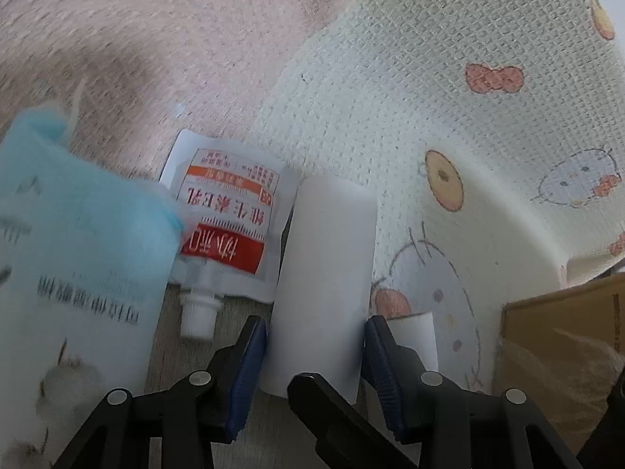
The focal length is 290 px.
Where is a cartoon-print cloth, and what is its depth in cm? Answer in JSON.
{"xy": [421, 99], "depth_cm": 23.1}
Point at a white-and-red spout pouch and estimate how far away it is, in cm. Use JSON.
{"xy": [226, 232], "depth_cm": 12.6}
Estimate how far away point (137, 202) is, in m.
0.08
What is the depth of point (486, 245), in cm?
24.8
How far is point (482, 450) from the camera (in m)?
0.06
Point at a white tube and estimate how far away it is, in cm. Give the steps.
Position in the image: (326, 265)
Endpoints: (278, 281), (369, 296)
Apparent size = sqrt((369 - 278)^2 + (296 - 281)^2) = 92 px
Real size: about 4.1 cm
Depth = focal length * real size / apparent size = 290 * 4.1 / 92 = 12.9 cm
